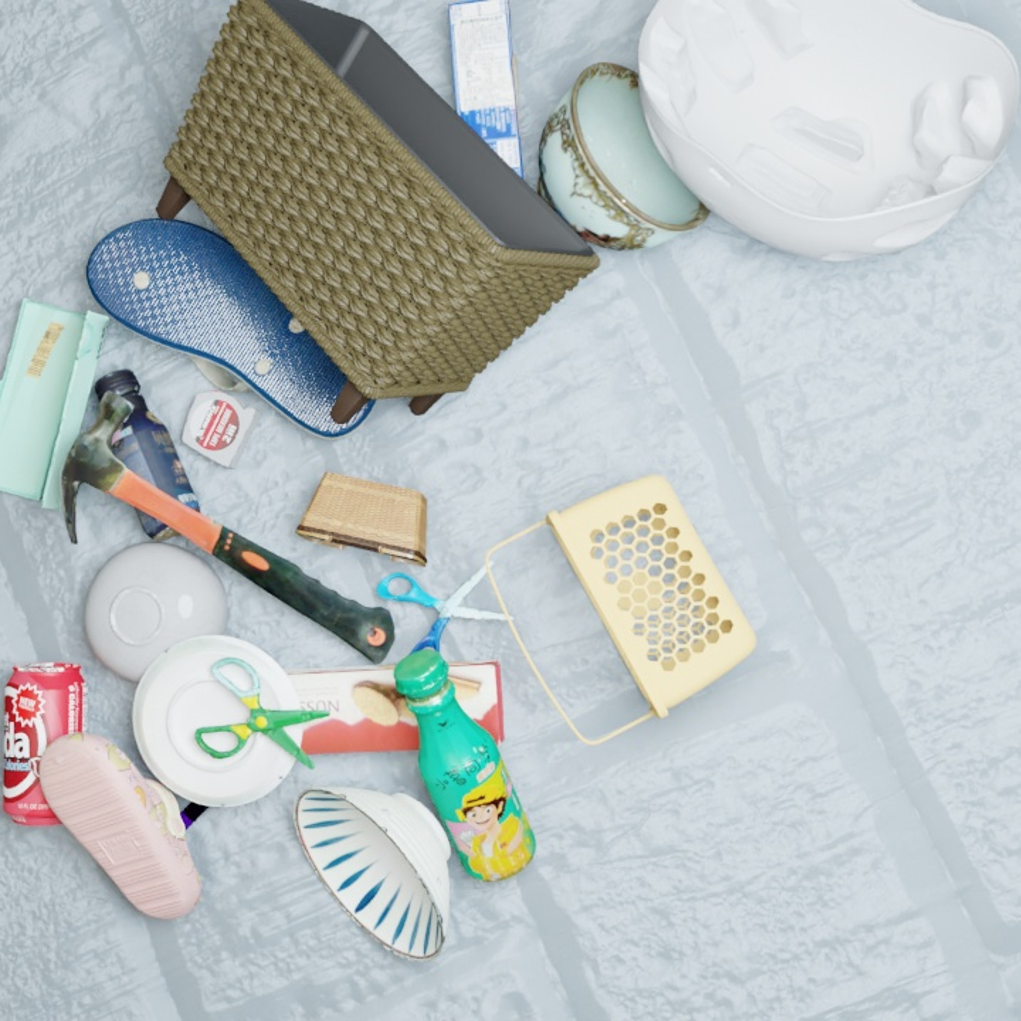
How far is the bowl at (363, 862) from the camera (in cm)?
112.0
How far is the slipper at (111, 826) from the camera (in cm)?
116.8
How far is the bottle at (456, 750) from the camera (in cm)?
108.2
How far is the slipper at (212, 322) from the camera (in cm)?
118.8
